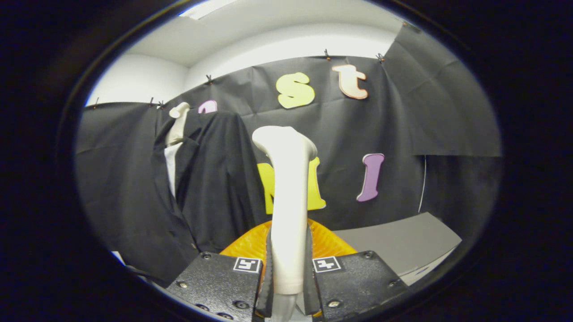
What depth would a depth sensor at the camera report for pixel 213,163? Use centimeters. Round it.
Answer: 28 centimetres from the camera.
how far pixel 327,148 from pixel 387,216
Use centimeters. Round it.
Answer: The distance is about 63 centimetres.
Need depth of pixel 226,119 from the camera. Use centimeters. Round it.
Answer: I'd estimate 31 centimetres.
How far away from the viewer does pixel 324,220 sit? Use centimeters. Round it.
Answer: Looks like 71 centimetres.
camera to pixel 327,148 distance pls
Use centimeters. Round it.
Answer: Around 67 centimetres.
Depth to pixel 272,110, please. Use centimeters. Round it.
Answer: I'd estimate 69 centimetres.
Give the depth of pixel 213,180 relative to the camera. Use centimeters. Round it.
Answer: Approximately 28 centimetres.
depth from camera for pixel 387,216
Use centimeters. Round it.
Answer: Somewhere near 68 centimetres.
